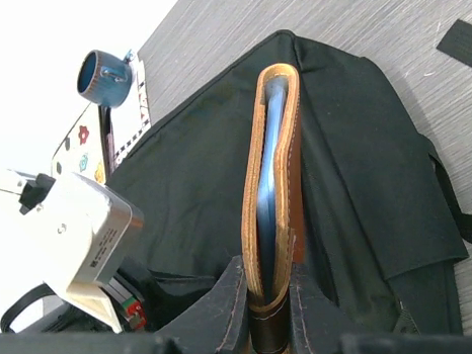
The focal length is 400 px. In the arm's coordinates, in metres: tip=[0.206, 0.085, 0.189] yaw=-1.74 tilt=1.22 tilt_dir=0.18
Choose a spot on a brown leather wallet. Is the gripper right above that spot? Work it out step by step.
Brown leather wallet: at (268, 317)
Where the gripper would land: (420, 284)
Gap right in the picture ≈ 0.022 m (as if seen from straight overhead; perspective puts the point's pixel left of the landing spot)
Gap up in the picture ≈ -0.017 m
Picture right, in the arm's axes = (cos(yaw), sin(yaw)) = (cos(-1.74), sin(-1.74)) = (-0.168, -0.986)
Picture up, in the arm's axes = (-sin(yaw), cos(yaw)) = (0.986, -0.168)
Move = gap right * picture right + gap up * picture up = 0.022 * (-0.168, -0.986) + (-0.017) * (0.986, -0.168) = (-0.020, -0.019) m
New position = tip + move = (0.206, 0.085) + (-0.020, -0.019) = (0.186, 0.066) m
Distance to move = sqrt((-0.020)^2 + (-0.019)^2) = 0.028 m
Lined up (within 0.02 m)? 0.028 >= 0.02, so no
